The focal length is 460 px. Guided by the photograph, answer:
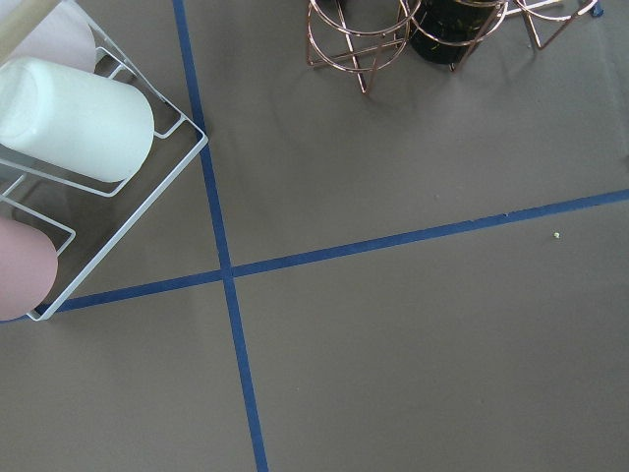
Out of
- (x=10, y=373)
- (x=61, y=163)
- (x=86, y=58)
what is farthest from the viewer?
(x=10, y=373)

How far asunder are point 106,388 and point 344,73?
0.37 metres

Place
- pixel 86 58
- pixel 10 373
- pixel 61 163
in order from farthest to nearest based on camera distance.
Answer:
1. pixel 10 373
2. pixel 86 58
3. pixel 61 163

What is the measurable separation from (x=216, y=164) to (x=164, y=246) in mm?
90

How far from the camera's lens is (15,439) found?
0.41 m

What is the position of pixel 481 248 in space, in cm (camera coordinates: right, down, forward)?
(15.5, 0.9, 42.7)

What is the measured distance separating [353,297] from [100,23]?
0.36 m

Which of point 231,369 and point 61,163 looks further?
point 231,369

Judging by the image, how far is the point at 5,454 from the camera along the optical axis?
1.334ft

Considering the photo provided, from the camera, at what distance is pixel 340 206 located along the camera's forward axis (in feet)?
1.41

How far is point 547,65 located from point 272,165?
28.3 cm

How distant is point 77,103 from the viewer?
283 mm

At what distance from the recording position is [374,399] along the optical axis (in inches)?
16.33

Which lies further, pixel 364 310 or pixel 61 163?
pixel 364 310

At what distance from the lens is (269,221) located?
1.399 ft

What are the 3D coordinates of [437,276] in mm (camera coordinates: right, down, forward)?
(114, 35, 424)

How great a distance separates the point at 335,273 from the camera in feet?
1.39

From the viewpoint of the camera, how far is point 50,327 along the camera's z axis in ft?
1.36

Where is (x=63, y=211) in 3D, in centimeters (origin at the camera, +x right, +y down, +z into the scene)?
(-23.3, -2.5, 42.4)

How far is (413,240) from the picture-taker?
1.400 ft

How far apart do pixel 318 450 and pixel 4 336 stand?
30.4 centimetres

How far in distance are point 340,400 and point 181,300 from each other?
17.1 centimetres
